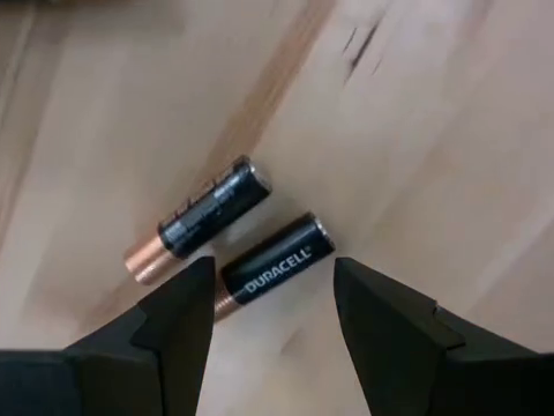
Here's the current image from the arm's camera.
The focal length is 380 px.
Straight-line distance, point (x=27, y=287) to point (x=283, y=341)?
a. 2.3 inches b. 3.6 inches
b
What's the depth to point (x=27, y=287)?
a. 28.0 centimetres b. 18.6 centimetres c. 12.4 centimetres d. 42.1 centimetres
c
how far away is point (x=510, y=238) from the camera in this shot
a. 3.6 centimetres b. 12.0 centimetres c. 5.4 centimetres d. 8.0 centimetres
b
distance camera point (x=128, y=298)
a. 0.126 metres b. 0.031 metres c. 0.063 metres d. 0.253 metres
a
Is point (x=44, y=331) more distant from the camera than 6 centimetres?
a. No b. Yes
b
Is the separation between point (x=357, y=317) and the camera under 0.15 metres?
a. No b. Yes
b
